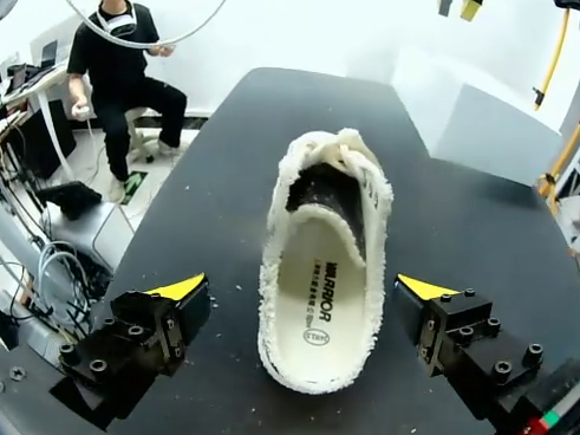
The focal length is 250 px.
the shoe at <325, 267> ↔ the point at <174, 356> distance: 5.0 inches
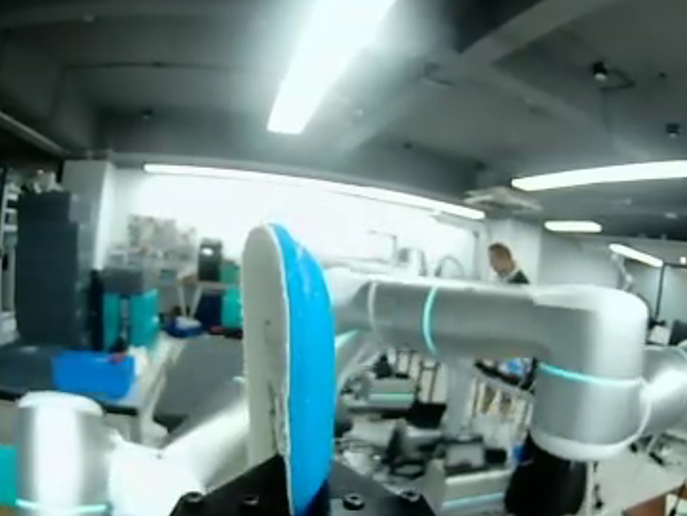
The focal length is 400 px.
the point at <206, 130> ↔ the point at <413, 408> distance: 174.3 inches
